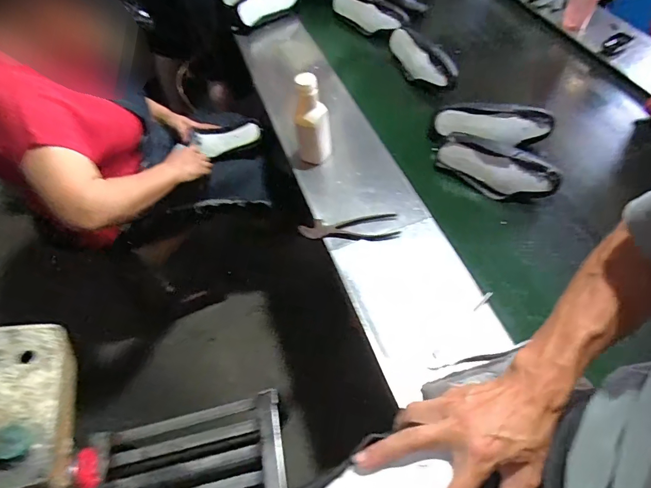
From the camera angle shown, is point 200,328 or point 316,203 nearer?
point 316,203

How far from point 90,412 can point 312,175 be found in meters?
1.11

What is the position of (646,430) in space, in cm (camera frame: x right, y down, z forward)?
(25.3, 14.7, 31.3)

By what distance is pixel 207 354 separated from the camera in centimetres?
151.9

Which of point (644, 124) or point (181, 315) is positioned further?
point (181, 315)

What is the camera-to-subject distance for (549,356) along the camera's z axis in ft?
1.28

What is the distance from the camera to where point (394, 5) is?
123.9 cm

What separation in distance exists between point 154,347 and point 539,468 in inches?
53.35

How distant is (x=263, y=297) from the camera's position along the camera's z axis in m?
1.48

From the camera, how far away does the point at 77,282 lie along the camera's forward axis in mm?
1322

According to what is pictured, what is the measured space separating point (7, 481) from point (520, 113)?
1103mm

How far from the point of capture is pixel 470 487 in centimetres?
35.7

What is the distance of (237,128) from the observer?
1.16m

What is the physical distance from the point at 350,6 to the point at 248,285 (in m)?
0.98

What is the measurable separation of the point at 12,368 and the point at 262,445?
0.59 metres

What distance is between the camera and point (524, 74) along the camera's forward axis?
147.4 cm

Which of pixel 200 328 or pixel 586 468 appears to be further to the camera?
pixel 200 328

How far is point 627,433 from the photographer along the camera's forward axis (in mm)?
339

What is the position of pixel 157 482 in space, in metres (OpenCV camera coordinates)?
(-0.389, 0.554, 1.013)

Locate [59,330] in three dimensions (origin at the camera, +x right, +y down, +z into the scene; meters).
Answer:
(-0.419, 0.136, 0.688)

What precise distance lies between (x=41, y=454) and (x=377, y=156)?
795mm

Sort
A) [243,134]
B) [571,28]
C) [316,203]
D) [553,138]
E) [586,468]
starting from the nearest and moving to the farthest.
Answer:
1. [586,468]
2. [316,203]
3. [553,138]
4. [243,134]
5. [571,28]

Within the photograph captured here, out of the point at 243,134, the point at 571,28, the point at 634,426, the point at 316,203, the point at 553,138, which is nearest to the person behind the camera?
the point at 634,426
